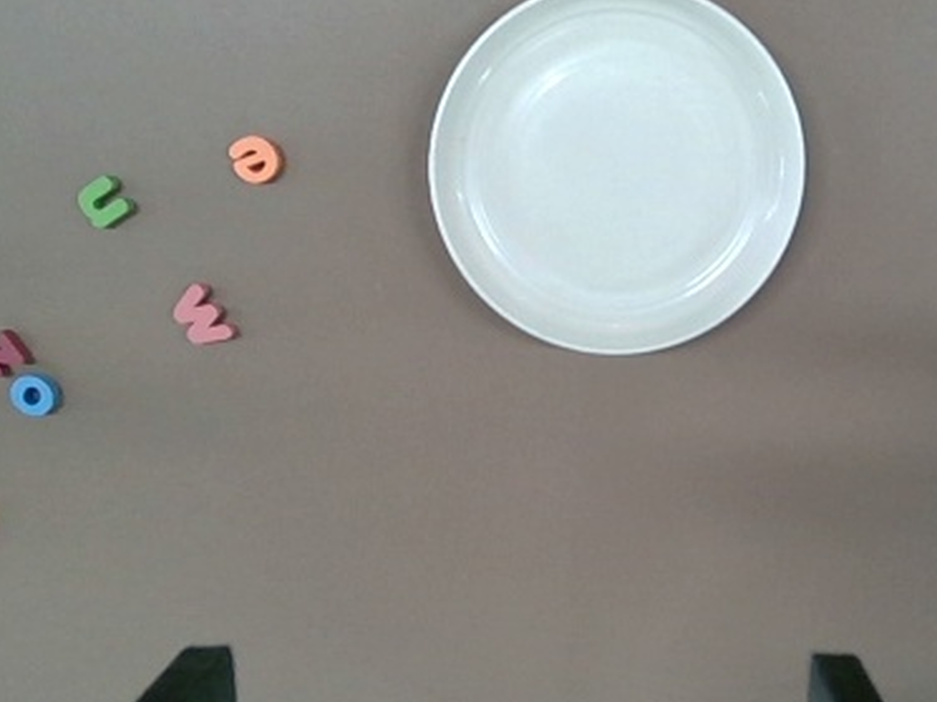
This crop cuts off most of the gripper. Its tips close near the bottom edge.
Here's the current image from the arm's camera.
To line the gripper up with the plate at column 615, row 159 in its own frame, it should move 2.5 centimetres to the right and 10.4 centimetres up.
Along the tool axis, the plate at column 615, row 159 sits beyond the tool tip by 38.4 centimetres.
